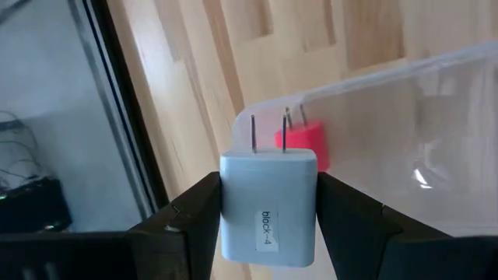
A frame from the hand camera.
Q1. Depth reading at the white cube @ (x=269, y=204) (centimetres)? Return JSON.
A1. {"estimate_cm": 10}

